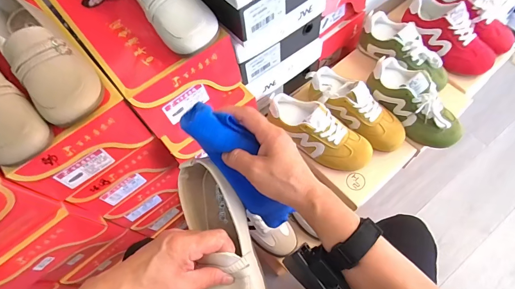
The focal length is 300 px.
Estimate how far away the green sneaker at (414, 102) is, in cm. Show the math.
Opposite edges: (379, 59), (451, 146)
Actual size parallel to the image plane ≈ 23.4 cm
Apparent size = √((451 - 379)² + (146 - 59)²) = 113 px
Depth = focal length × actual size / apparent size = 300 × 23.4 / 113 = 62.1 cm
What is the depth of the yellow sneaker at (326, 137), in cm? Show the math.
Opposite edges: (273, 96), (362, 167)
Actual size parallel to the image plane ≈ 23.0 cm
Apparent size = √((362 - 273)² + (167 - 96)²) = 114 px
Depth = focal length × actual size / apparent size = 300 × 23.0 / 114 = 60.5 cm
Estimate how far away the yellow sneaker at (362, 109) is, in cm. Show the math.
Opposite edges: (312, 72), (403, 143)
Actual size parallel to the image plane ≈ 24.0 cm
Apparent size = √((403 - 312)² + (143 - 72)²) = 115 px
Depth = focal length × actual size / apparent size = 300 × 24.0 / 115 = 62.6 cm
